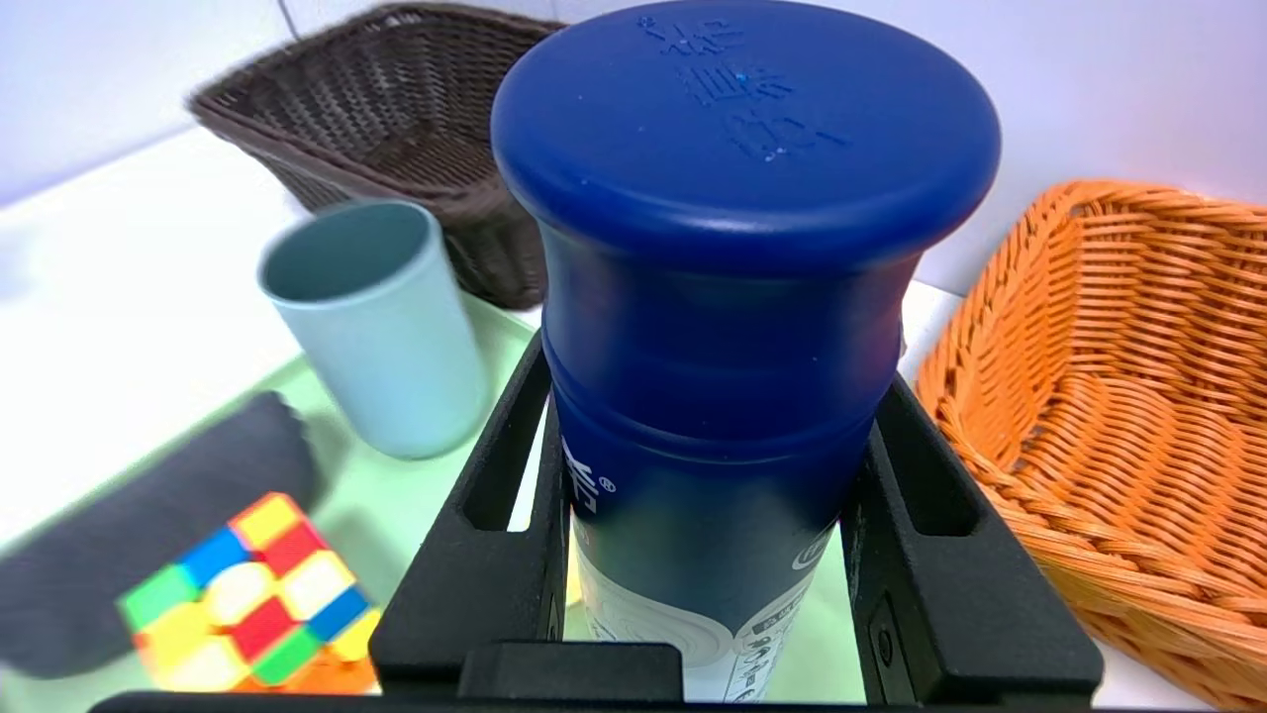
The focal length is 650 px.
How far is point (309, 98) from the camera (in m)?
0.48
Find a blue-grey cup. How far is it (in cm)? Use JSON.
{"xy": [376, 350], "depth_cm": 25.4}
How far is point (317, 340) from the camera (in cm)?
24.8
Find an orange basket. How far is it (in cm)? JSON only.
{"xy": [1093, 382], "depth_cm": 30.2}
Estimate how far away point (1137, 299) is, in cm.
28.6
